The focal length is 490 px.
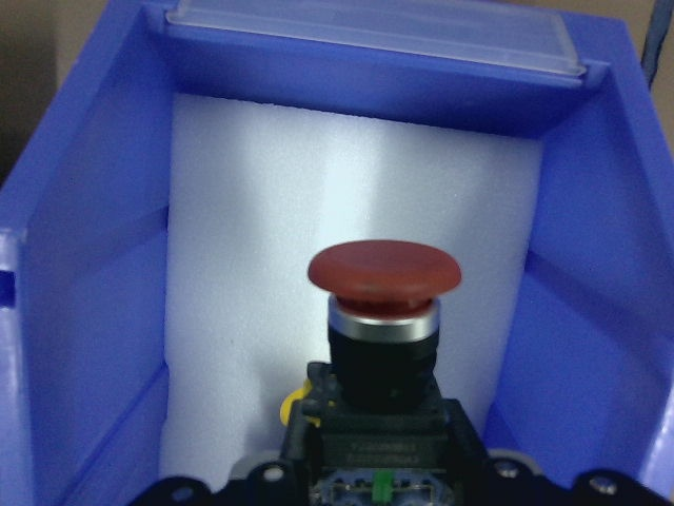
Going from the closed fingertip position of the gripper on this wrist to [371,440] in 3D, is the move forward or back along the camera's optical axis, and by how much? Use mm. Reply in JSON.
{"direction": "back", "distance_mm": 35}

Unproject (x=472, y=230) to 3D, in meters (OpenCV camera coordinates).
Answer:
(0.068, -0.012, 0.250)

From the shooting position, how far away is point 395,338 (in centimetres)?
12.8

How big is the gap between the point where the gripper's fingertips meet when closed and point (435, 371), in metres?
0.117

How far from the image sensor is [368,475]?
11.7 cm

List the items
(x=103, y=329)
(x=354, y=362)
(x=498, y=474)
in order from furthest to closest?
1. (x=103, y=329)
2. (x=354, y=362)
3. (x=498, y=474)

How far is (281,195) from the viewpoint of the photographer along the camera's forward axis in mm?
246

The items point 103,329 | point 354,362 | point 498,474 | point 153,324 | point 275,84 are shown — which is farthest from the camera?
point 153,324

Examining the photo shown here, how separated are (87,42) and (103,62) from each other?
0.041 feet

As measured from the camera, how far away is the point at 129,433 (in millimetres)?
225

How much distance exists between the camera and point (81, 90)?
0.527 feet

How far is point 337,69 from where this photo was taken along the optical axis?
200 mm

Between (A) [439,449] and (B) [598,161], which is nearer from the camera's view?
(A) [439,449]

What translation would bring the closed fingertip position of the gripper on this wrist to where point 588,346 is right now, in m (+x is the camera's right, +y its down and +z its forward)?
(0.085, -0.021, 0.031)

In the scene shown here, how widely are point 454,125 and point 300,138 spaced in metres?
0.075

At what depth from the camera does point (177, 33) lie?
0.188 meters

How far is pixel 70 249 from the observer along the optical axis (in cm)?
15.7

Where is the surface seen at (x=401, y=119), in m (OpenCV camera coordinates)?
(0.030, -0.064, 0.237)

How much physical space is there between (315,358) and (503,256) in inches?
4.47

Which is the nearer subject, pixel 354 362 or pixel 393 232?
pixel 354 362

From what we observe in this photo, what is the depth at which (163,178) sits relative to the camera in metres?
0.233

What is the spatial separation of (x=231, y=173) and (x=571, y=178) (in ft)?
0.519

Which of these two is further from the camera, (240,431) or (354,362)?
(240,431)

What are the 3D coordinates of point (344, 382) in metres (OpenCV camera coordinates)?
(0.002, 0.036, 0.137)

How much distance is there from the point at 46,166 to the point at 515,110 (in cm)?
18.4

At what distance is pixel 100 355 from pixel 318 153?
0.132 metres

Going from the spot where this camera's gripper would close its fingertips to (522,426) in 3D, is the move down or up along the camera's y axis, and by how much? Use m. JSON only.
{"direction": "down", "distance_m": 0.026}
